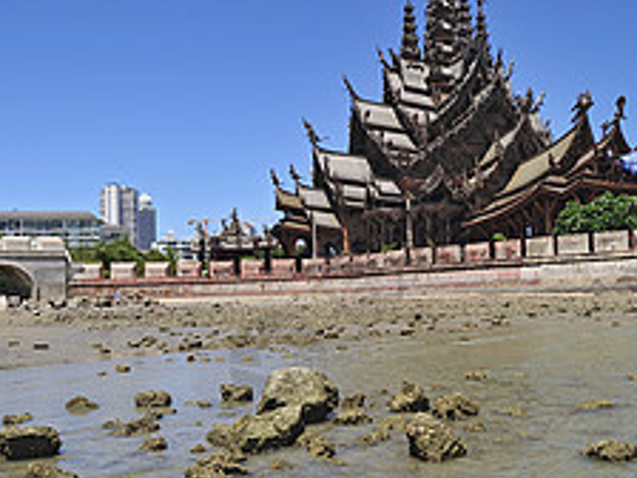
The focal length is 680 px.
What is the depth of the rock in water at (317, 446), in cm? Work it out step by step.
Edges: (302, 434), (334, 458)
Physical size ≈ 33.8 cm
Size in pixels = sqrt((334 - 302)^2 + (458 - 434)^2) = 40 px
Distance from the camera = focal length * physical size / size in pixels = 680 * 33.8 / 40 = 574.6 cm
